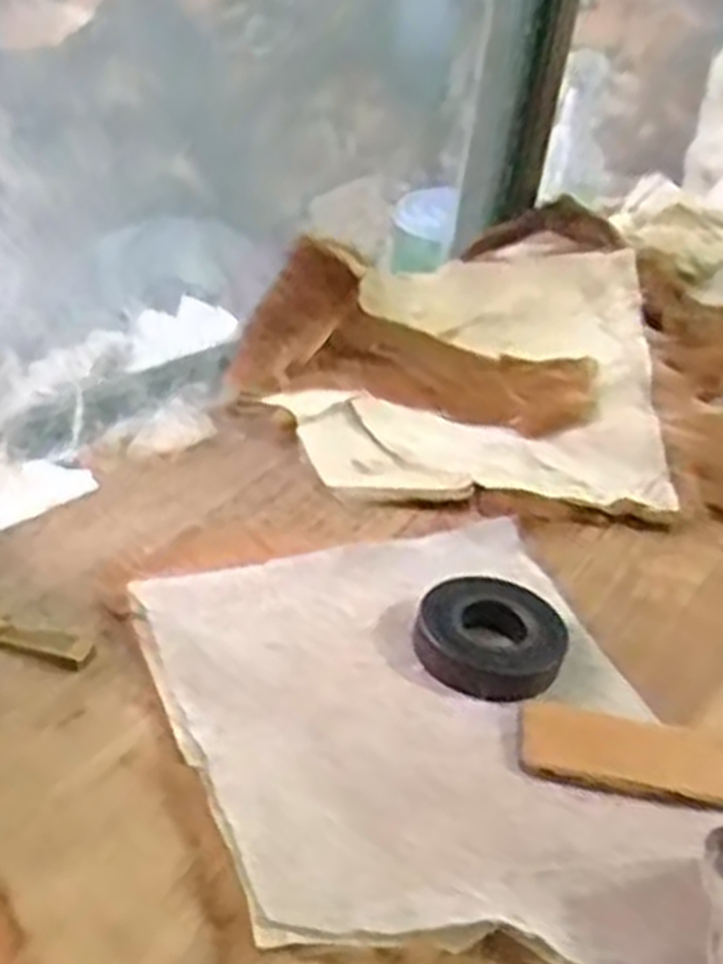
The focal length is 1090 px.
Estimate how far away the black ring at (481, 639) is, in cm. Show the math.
Opposite edges: (412, 640), (569, 640)
Physical size ~ 9.3 cm
Apparent size = 569 - 412 = 157 px
Depth = focal length * physical size / apparent size = 1090 * 9.3 / 157 = 64.6 cm
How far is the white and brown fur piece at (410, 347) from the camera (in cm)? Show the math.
Opposite edges: (227, 377), (656, 410)
Physical size ~ 33.7 cm
Apparent size = sqrt((656 - 227)**2 + (410 - 377)**2) = 430 px
Depth = focal length * physical size / apparent size = 1090 * 33.7 / 430 = 85.4 cm
